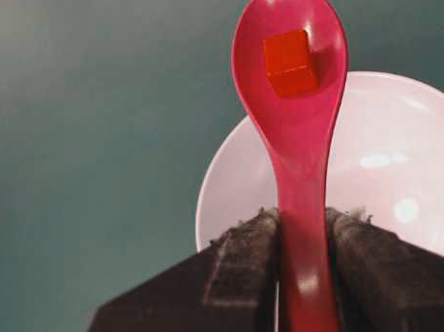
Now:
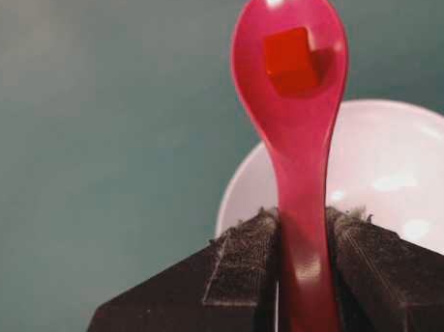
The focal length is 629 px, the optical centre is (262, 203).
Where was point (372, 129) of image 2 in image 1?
[358, 104]
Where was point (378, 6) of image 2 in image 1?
out of view
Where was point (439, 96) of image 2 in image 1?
[427, 62]
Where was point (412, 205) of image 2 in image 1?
[402, 182]
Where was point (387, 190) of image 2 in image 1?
[375, 167]
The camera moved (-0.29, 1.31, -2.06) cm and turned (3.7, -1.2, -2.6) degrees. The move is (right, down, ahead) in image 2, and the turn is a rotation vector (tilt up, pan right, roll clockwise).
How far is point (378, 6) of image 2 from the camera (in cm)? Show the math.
In image 1: out of view, so can't triangulate
Depth by eye ≈ 46.7 cm
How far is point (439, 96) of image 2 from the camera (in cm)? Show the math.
In image 1: (427, 62)
Lens distortion: small
With the camera's turn undone = (427, 62) rotated by (-3.7, 1.2, 2.6) degrees = (444, 111)
Shift in y = 111 - 96 = 15 px
Pixels from centre = 111 - 203 = -92 px
Depth = (focal length * move down - pixels from centre * move ahead) / shift = (629 * 1.31 - (-92) * (-2.06)) / 15 = (823.99 - 189.52) / 15 = 634.47 / 15 = 42.3 cm
